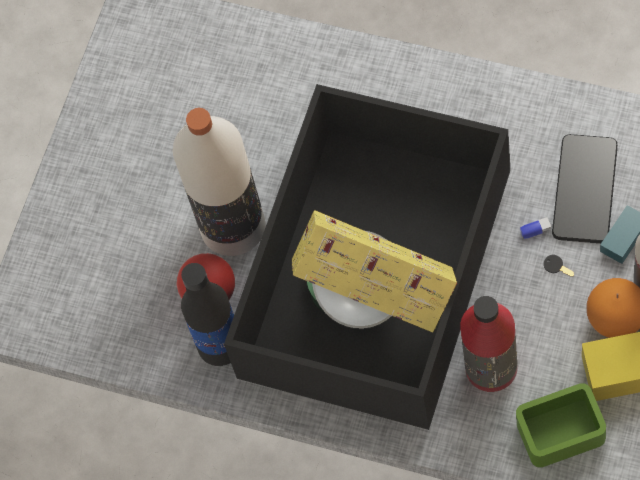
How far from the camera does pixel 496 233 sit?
302.8 centimetres

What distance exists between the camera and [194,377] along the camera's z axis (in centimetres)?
298.7

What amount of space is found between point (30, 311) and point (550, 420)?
27.64 inches

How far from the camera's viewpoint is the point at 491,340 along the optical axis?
280.0cm

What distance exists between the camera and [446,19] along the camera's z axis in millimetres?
3986

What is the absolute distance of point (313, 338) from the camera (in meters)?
2.989

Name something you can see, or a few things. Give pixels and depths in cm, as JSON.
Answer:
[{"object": "box", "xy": [373, 271], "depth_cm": 284.1}, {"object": "bottle", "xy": [219, 183], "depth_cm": 285.8}]

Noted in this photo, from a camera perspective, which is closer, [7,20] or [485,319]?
[485,319]

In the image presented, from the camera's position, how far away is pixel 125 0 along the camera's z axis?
3234 millimetres

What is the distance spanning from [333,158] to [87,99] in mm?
358

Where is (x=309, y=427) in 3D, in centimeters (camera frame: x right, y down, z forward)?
(-1.3, 24.0, 294.2)

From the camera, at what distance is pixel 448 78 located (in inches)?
123.25

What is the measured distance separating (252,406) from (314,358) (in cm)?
10.2

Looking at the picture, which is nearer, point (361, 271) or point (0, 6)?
point (361, 271)

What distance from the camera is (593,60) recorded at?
3.924 meters

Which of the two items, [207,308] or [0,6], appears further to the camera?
[0,6]

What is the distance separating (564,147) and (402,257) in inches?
13.35

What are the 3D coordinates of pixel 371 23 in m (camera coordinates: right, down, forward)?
(0.089, -0.376, 3.997)
